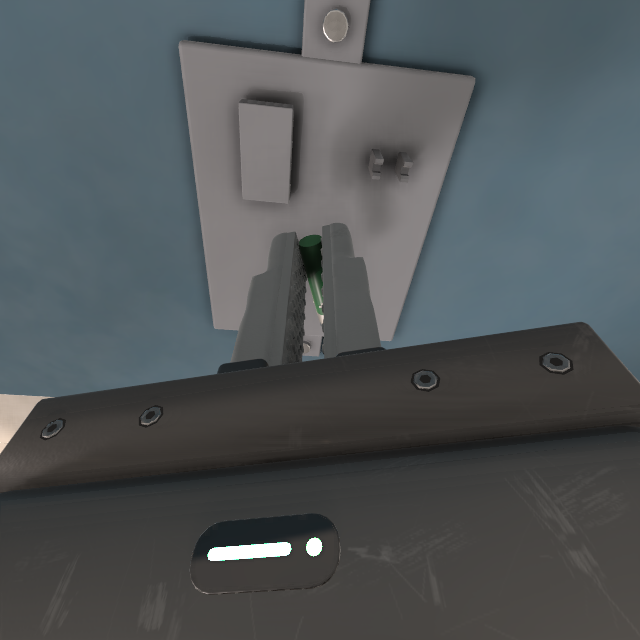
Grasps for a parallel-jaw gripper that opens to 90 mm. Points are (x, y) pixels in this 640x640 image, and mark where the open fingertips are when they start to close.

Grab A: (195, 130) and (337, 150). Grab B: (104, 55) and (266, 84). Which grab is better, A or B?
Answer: A

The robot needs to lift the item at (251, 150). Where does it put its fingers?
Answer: [[216, 146], [316, 158]]

